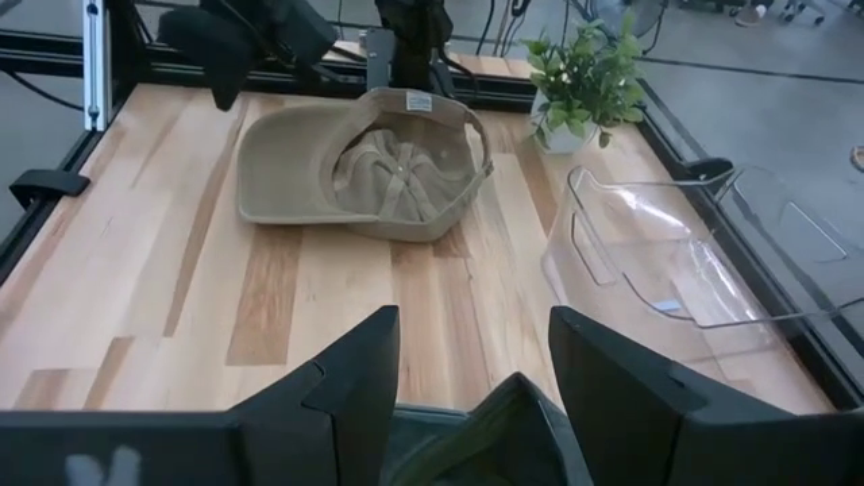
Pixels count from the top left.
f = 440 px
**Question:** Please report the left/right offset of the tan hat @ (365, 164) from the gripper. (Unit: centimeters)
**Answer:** left by 8.7 centimeters

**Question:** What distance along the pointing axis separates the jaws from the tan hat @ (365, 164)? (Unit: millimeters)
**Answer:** 384 millimeters

